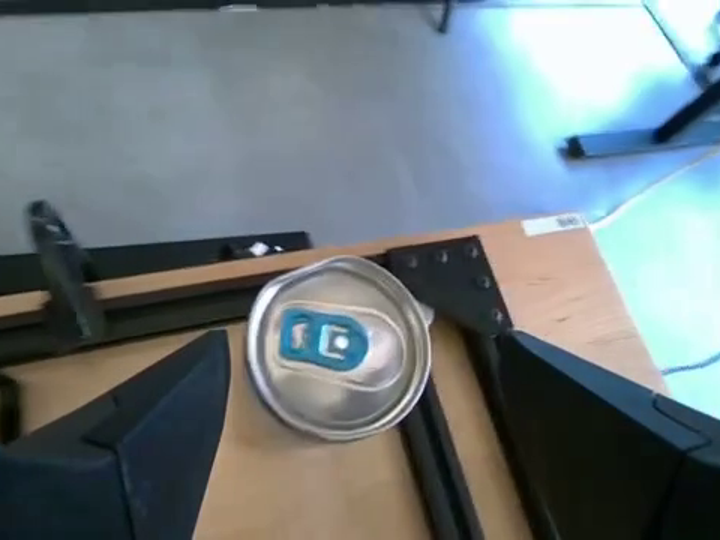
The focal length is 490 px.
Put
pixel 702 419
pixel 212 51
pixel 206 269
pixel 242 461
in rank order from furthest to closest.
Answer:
pixel 212 51
pixel 206 269
pixel 242 461
pixel 702 419

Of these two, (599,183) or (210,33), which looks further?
(599,183)

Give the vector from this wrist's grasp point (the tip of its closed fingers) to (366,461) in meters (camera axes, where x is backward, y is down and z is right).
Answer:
(-0.146, 0.082, 0.000)

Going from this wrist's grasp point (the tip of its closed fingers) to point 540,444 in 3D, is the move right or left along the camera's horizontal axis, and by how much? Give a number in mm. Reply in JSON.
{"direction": "right", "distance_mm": 32}

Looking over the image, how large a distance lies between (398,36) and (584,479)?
1762 millimetres

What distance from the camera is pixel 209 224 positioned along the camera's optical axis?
1.18m

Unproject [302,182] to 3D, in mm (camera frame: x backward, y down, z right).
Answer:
(-1305, -236, -158)

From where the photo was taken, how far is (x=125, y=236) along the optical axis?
43.70 inches

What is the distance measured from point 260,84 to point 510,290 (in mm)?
1276

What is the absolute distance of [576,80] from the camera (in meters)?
1.80

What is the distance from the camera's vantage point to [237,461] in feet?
0.78

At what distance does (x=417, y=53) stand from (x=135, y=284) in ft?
5.23

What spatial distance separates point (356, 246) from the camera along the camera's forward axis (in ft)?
0.97

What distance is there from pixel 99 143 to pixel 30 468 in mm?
1346

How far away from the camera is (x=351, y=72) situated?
151.8 centimetres

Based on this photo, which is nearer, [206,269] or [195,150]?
[206,269]

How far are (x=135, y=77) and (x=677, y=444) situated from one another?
58.91 inches

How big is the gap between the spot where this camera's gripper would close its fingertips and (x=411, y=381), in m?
0.05

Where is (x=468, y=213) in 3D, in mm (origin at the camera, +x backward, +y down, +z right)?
(-1418, -161, 308)

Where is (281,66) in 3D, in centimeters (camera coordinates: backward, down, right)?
(-144.9, -61.2, -23.9)

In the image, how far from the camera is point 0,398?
0.642 feet

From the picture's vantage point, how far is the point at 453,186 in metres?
1.44

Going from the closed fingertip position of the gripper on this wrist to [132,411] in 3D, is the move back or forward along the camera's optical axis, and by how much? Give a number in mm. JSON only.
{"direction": "back", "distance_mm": 44}

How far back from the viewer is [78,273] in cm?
22.5

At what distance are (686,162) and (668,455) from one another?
2106 millimetres

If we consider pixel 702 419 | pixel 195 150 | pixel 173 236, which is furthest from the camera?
pixel 195 150

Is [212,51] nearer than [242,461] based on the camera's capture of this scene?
No
